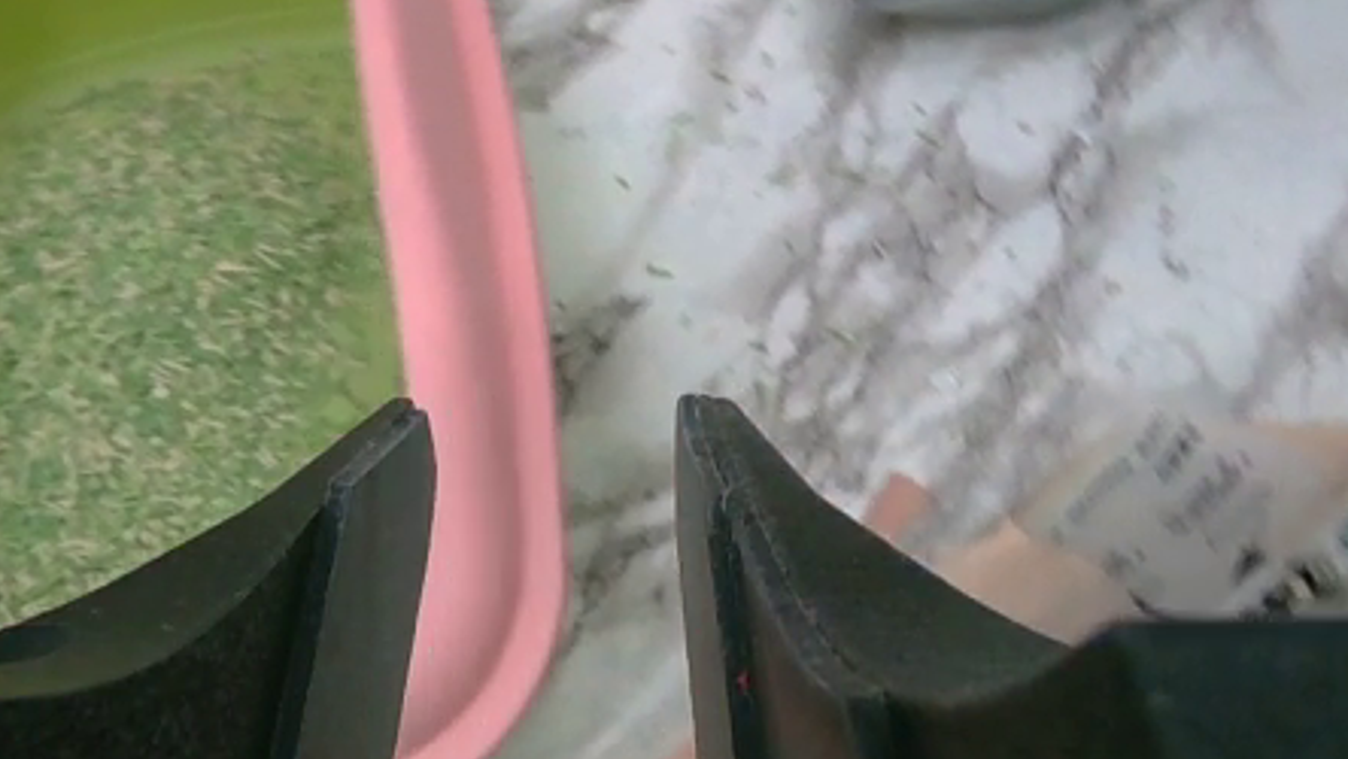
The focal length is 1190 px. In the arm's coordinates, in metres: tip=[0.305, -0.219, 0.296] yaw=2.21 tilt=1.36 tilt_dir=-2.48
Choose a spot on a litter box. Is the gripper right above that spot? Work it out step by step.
Litter box: at (83, 168)
Going straight down, the gripper lands at: (680, 719)
Error right in the picture: about -0.244 m
Error up in the picture: about 0.225 m
Picture right, in the arm's axes = (cos(yaw), sin(yaw)) = (cos(2.21), sin(2.21)) = (-0.597, 0.803)
Picture up, in the arm's axes = (-sin(yaw), cos(yaw)) = (-0.803, -0.597)
Move = error right * picture right + error up * picture up = -0.244 * (-0.597, 0.803) + 0.225 * (-0.803, -0.597) = (-0.035, -0.330) m
New position = tip + move = (0.305, -0.219) + (-0.035, -0.330) = (0.270, -0.549) m
Distance to move = sqrt((-0.035)^2 + (-0.330)^2) = 0.332 m
Lined up (within 0.02 m)? 0.332 >= 0.02, so no
